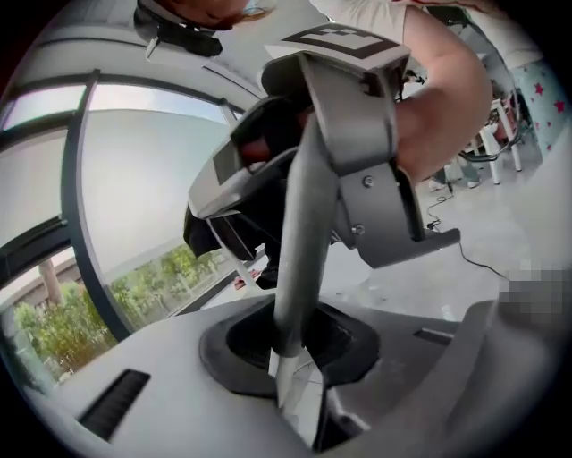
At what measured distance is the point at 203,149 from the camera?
3.419 feet

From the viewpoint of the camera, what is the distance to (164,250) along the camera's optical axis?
0.63m

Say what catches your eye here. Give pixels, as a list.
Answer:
- pole (304, 233)

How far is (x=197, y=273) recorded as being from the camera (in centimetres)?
79.5

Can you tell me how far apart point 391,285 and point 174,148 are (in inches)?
69.78

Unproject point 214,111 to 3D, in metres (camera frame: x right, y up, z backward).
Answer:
(-0.938, 1.525, -1.312)

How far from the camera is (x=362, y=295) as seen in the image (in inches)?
25.72

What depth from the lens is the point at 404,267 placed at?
25.81 inches

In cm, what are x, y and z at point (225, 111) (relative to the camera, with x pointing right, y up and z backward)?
(-86.5, 165.5, -146.3)

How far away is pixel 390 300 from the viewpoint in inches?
21.02

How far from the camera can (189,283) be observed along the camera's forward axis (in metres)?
0.70

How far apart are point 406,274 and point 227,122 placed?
2357mm

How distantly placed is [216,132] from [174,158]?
2.302ft

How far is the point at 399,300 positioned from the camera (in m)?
0.50
